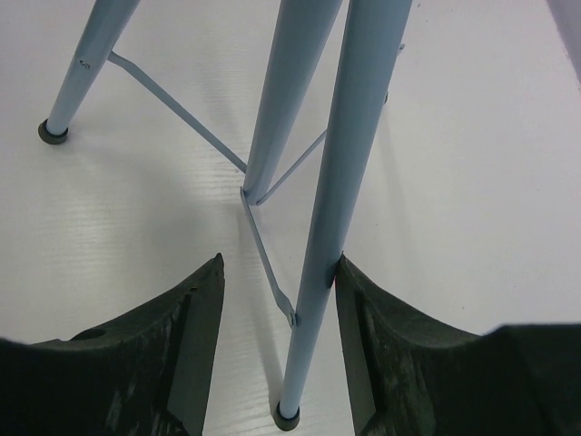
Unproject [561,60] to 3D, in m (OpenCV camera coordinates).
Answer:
(0.343, -0.204, 0.450)

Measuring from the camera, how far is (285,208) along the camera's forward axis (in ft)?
1.064

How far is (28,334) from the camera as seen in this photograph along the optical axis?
25.9cm

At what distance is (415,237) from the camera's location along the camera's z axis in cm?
34.2

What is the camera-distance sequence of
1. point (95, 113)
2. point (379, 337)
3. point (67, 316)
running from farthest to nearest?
point (95, 113) → point (67, 316) → point (379, 337)

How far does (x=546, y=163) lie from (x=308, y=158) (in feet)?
0.913

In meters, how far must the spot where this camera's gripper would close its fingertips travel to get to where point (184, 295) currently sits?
0.052

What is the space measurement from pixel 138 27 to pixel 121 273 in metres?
0.240

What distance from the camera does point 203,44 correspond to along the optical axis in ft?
1.163

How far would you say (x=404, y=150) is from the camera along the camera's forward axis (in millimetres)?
366

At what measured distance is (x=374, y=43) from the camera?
7.8cm

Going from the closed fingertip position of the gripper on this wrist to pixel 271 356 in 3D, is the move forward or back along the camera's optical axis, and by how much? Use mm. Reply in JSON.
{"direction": "forward", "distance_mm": 139}

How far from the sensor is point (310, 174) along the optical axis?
13.33 inches

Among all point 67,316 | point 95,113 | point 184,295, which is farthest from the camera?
point 95,113

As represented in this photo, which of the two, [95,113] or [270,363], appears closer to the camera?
[270,363]

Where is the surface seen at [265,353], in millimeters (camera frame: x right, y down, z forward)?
(-22, 108, 288)

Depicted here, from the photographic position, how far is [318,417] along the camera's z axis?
282mm

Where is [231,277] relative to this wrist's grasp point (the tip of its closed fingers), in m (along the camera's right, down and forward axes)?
(-0.045, 0.029, 0.150)

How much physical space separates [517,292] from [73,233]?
1.338 feet

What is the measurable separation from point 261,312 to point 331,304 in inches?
2.41

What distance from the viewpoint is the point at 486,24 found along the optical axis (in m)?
0.442

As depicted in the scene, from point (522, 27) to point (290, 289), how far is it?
45.2 cm

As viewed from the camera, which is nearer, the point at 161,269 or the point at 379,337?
the point at 379,337

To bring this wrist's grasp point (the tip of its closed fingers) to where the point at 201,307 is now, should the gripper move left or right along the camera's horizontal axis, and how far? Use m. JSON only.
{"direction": "left", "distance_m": 0.023}

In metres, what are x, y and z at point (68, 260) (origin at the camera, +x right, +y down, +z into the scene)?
(-0.177, 0.032, 0.278)

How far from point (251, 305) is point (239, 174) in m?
0.117
